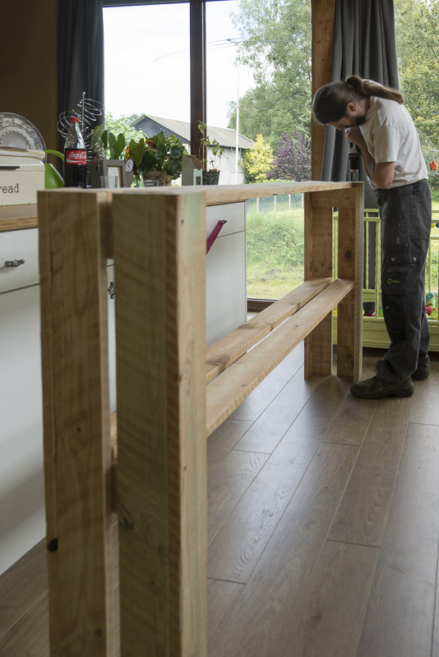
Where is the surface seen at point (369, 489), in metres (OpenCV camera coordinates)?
(0.48, 0.51, 2.08)

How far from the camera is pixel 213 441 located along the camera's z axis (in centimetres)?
251

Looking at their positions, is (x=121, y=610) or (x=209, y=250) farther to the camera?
(x=209, y=250)

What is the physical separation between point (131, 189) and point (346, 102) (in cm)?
167

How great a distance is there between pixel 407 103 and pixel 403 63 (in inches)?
10.1

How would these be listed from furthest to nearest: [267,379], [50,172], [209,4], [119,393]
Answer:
[209,4], [267,379], [50,172], [119,393]

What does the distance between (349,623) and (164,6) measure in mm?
4583

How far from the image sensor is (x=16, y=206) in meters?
1.84

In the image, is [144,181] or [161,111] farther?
[161,111]

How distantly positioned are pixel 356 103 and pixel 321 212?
603mm

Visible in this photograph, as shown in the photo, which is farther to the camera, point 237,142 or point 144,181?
point 237,142

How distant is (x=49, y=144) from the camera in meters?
5.00

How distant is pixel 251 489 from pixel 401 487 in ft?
1.58

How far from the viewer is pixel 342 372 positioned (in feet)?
10.7

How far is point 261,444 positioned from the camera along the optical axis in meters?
2.45

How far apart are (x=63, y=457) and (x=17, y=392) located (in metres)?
0.53

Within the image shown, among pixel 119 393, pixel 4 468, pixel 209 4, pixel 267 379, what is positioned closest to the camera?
pixel 119 393

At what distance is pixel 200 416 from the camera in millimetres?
1150

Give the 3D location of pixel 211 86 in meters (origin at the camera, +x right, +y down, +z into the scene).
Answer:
(-0.06, -1.80, 4.86)

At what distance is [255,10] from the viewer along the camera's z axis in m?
4.65

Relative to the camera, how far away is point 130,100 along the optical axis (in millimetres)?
5047

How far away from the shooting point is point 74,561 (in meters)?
1.16

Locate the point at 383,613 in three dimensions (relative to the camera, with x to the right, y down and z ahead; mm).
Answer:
(370, 643, 1473)
